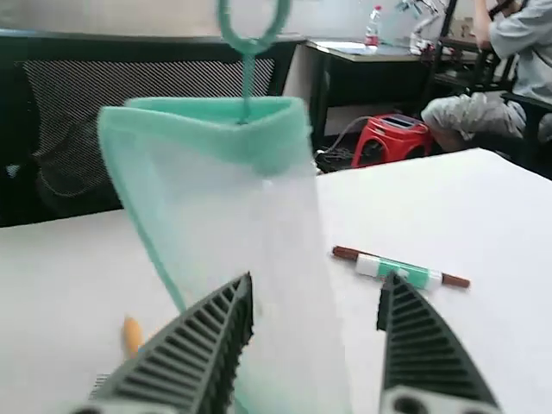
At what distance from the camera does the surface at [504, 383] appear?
Roughly 27.2 centimetres from the viewpoint.
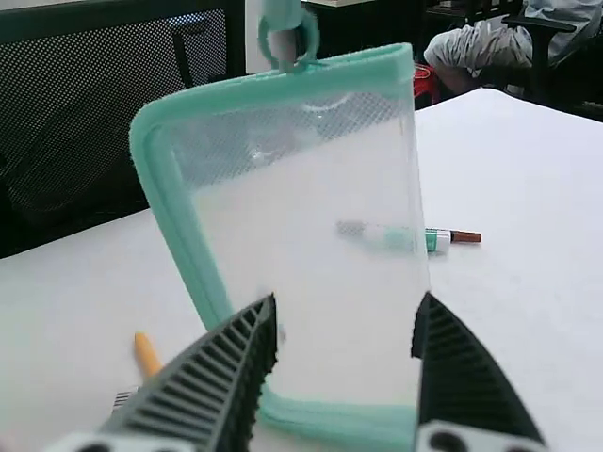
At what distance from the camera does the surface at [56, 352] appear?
Roughly 35.0 centimetres from the viewpoint.
